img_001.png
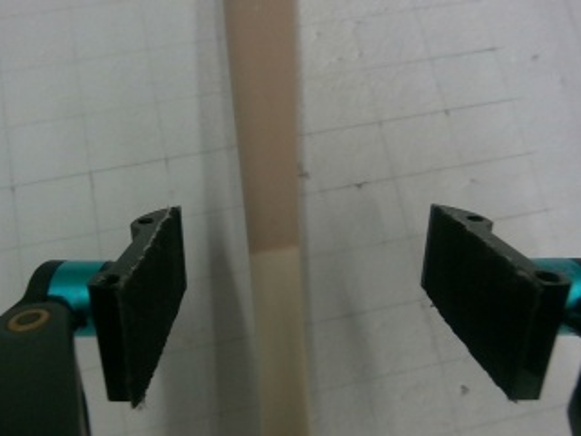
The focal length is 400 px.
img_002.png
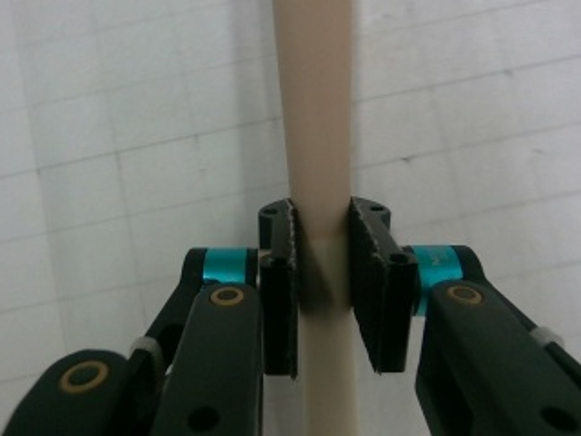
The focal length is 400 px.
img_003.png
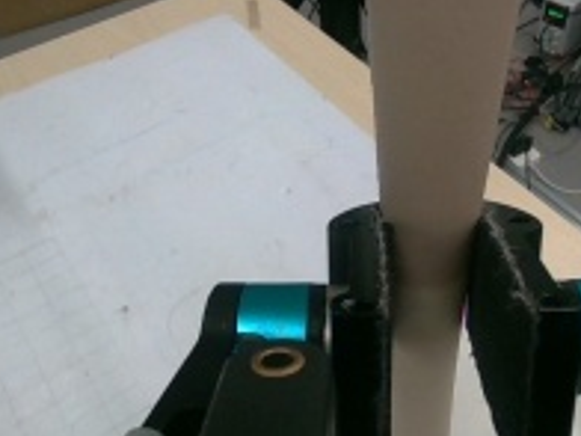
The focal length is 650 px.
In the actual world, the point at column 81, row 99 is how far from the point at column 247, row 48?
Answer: About 6.6 inches.
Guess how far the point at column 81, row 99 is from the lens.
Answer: About 25.0 inches.
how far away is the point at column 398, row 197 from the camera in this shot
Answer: About 3.6 inches.
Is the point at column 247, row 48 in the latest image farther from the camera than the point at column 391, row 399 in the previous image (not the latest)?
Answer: Yes.
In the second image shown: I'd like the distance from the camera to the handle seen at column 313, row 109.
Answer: About 3.3 inches.
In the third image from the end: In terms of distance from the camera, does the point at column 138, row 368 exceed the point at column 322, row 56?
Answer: No.
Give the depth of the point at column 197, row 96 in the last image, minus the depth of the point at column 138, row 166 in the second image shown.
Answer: 20.0 inches.
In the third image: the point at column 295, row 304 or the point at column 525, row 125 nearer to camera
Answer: The point at column 295, row 304.
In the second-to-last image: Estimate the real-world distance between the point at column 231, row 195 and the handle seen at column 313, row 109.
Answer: About 1.5 inches.
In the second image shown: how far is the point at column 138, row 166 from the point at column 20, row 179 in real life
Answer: About 1.4 inches.
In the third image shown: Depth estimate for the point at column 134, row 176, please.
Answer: About 21.9 inches.
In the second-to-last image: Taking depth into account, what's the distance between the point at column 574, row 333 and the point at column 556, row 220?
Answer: About 1.2 inches.
